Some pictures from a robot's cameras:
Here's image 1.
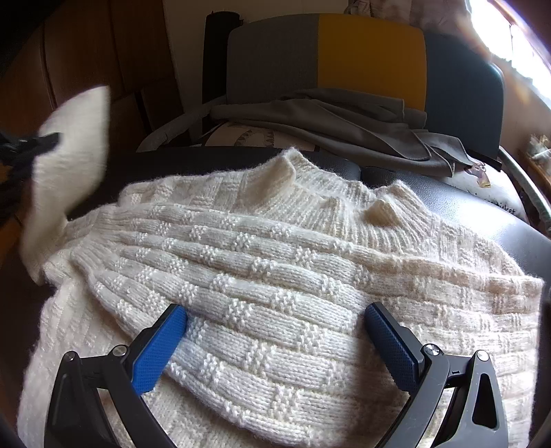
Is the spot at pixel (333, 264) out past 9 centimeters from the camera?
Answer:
Yes
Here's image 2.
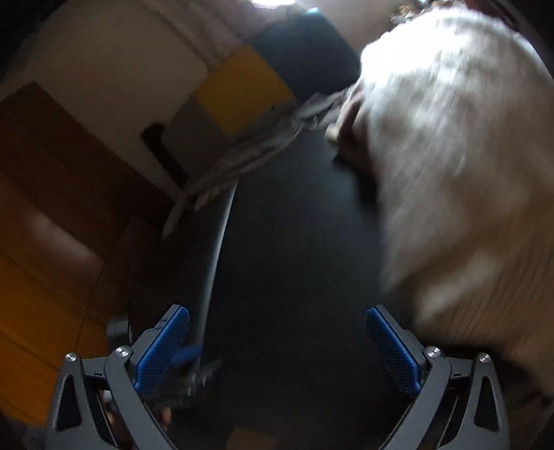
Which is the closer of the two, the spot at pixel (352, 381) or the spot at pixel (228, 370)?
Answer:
The spot at pixel (352, 381)
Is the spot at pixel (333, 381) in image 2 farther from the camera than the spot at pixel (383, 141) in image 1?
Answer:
No
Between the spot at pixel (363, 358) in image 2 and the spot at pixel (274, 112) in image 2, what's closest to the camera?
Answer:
The spot at pixel (363, 358) in image 2
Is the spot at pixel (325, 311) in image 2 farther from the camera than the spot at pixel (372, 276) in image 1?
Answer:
Yes
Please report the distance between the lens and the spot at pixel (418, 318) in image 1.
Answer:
10.3 centimeters
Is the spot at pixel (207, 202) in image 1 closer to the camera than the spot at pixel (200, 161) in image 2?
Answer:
Yes
